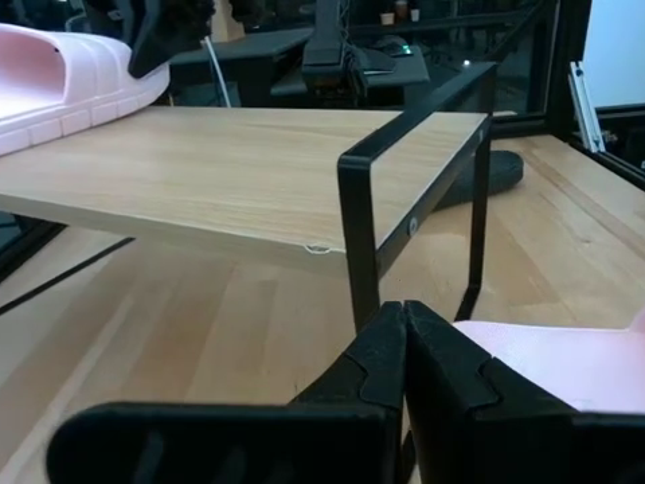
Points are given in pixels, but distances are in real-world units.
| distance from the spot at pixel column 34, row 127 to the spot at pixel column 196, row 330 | 19.4 cm |
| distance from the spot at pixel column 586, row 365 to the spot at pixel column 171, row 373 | 27.6 cm |
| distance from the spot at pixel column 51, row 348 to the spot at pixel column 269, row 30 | 126.0 cm |
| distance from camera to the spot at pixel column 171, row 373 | 32.1 cm |
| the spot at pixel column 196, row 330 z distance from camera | 36.2 cm |
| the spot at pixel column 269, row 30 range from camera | 137.7 cm |
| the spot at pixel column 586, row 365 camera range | 23.8 cm |
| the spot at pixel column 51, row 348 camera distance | 36.3 cm |
